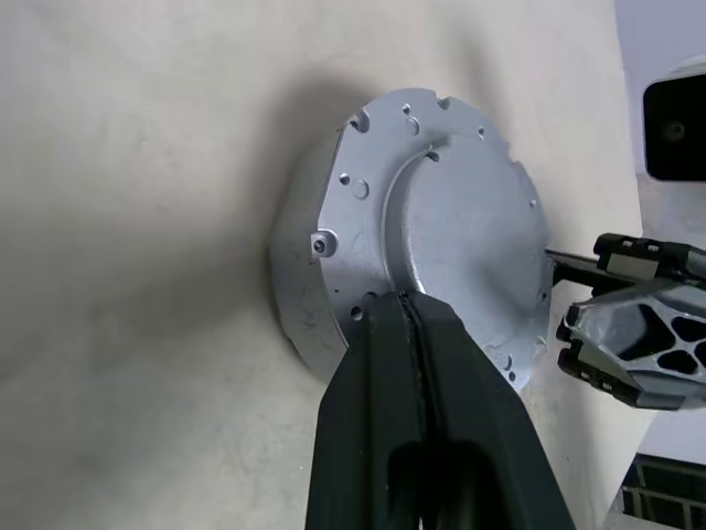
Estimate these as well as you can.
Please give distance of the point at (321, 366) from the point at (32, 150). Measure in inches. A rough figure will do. Roughly 3 inches.
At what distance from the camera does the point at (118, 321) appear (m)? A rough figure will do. About 0.10 meters.
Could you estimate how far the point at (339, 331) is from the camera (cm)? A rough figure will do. I'd estimate 10 centimeters.
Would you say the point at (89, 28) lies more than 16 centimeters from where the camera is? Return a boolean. False
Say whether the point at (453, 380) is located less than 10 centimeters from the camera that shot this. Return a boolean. True
